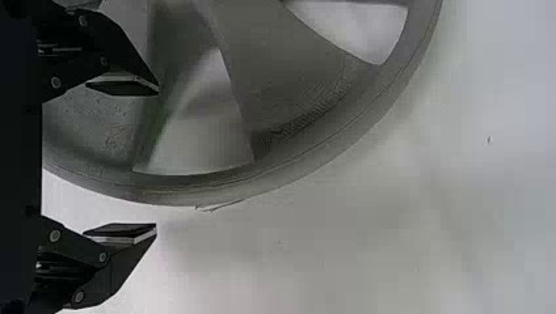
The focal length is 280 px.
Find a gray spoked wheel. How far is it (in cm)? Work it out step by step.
Pixel: (314, 94)
Edges: (53, 102), (392, 102)
Apparent size = 392 - 53 = 339 px
True size ≈ 18.8 cm
Distance from the camera = focal length · true size / apparent size = 280 · 18.8 / 339 = 15.5 cm
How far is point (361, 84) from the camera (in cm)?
16.2
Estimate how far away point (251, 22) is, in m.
0.165
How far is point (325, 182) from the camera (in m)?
0.181
